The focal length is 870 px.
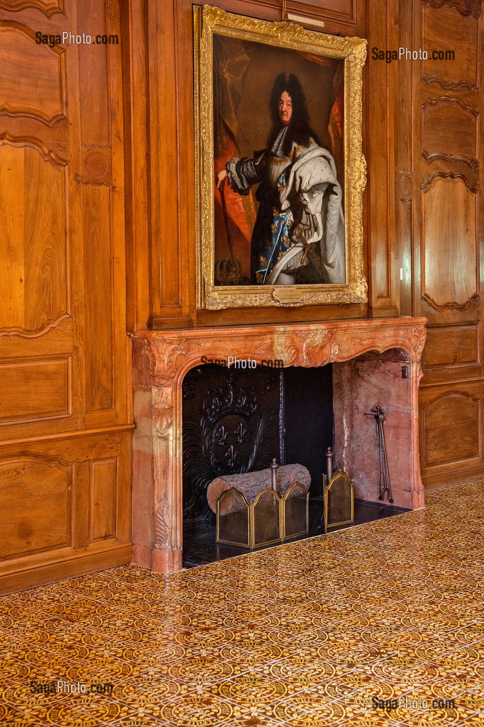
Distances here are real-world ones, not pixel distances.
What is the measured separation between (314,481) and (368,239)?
184 cm

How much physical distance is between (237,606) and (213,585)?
37cm

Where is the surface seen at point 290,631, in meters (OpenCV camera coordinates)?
(0.22, 1.24, 3.99)

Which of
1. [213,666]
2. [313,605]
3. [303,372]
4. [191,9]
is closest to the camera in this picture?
[213,666]

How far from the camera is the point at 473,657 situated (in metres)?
3.67

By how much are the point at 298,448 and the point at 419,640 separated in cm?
264

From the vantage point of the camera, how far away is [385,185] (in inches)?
248

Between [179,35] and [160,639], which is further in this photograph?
[179,35]

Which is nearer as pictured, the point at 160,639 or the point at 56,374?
the point at 160,639

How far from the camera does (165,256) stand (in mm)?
5043

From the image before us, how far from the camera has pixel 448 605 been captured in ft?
14.2

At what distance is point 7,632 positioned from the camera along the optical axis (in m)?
4.02

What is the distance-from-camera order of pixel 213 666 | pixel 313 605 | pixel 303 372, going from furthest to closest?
pixel 303 372
pixel 313 605
pixel 213 666

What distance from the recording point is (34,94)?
462cm

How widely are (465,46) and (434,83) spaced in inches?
22.6

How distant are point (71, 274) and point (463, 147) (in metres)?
3.82

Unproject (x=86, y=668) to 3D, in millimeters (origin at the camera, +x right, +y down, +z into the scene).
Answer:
(-647, 1267, 3599)

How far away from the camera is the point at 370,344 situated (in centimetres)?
598

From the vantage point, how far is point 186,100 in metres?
5.10

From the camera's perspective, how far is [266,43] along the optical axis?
549cm

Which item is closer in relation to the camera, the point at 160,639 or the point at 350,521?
the point at 160,639

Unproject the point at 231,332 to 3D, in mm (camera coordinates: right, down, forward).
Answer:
(-62, -185, 5086)

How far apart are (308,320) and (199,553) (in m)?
1.72
